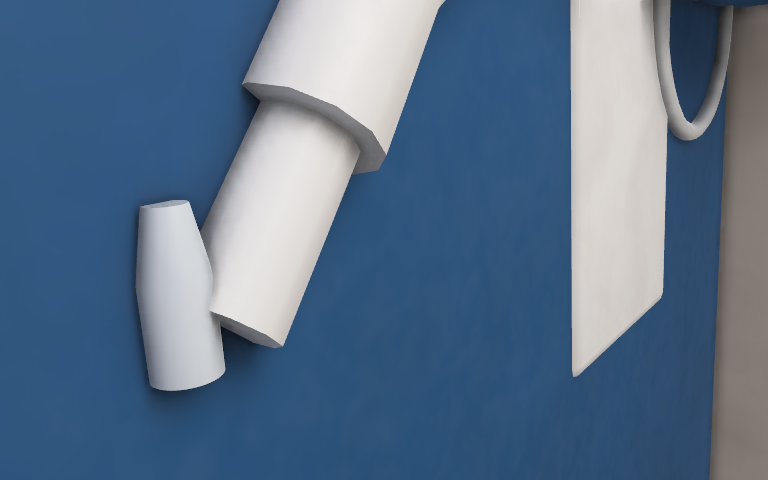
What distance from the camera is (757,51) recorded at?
6.544 ft

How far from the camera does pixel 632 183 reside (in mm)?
1404

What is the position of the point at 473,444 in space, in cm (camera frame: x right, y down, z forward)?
(12.7, 29.0, 97.2)

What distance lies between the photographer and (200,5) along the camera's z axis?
1.792 feet

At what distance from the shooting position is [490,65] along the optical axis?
0.92 metres

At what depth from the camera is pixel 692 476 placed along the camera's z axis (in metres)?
2.13

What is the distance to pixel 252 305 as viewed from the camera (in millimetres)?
539

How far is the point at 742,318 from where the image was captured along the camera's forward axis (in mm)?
2173

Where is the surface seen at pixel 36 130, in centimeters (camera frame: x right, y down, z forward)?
(-23.0, -7.2, 45.2)

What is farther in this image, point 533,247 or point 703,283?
point 703,283

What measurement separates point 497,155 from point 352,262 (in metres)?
0.34

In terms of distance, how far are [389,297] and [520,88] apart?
40.7 cm

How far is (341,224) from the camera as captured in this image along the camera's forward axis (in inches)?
27.75

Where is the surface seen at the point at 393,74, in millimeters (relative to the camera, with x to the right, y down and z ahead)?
(8, -147, 607)

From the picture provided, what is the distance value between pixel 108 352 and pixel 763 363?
2.19 metres

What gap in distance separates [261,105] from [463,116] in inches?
13.75

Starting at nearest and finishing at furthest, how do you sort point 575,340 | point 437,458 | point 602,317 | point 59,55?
point 59,55 → point 437,458 → point 575,340 → point 602,317

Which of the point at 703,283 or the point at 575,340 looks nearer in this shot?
the point at 575,340

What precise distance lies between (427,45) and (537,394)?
623 mm

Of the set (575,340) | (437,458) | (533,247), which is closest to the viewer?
(437,458)

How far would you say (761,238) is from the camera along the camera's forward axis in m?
2.09

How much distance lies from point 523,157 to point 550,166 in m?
0.10

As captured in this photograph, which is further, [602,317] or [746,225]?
[746,225]
